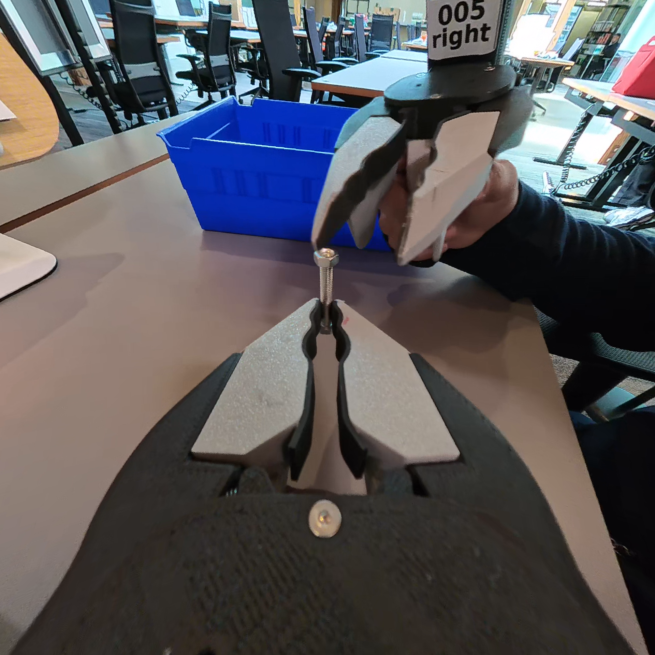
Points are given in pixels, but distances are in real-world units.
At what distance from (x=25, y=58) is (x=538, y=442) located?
0.98m

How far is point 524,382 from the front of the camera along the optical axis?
0.727 feet

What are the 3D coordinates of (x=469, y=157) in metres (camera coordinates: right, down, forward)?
(0.062, -0.074, 0.120)

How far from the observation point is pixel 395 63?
2400mm

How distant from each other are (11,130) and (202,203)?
0.14m

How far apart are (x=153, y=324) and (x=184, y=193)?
0.879 ft

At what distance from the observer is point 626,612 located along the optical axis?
13.5cm

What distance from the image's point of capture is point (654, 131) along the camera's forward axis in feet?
5.35

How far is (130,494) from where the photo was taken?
0.06m

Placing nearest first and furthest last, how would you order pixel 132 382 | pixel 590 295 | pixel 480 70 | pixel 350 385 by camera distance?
1. pixel 350 385
2. pixel 480 70
3. pixel 132 382
4. pixel 590 295

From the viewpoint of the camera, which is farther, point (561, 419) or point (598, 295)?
point (598, 295)

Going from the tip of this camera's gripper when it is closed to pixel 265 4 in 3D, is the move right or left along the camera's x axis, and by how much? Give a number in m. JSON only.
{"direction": "left", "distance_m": 0.374}

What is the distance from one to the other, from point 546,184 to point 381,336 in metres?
3.55

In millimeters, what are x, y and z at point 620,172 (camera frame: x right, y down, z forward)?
(2201, -1167, 2068)

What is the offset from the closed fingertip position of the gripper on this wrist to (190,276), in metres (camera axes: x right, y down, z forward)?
(-0.141, -0.038, 0.130)

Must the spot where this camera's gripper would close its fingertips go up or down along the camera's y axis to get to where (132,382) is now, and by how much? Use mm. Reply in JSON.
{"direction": "down", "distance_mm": 55}

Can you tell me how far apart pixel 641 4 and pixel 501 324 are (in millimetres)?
7863

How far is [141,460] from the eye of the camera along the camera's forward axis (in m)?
0.06

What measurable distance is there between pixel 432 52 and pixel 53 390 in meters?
0.34

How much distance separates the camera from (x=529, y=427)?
196mm

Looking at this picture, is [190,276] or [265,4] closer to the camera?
[190,276]

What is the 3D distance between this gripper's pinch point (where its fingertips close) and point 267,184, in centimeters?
19.8

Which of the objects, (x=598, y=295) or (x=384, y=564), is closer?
(x=384, y=564)

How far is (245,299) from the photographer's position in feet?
0.87

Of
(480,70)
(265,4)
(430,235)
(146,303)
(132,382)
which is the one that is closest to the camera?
(430,235)

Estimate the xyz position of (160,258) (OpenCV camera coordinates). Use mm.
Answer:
(-182, -76, 300)

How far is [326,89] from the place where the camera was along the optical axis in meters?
1.44
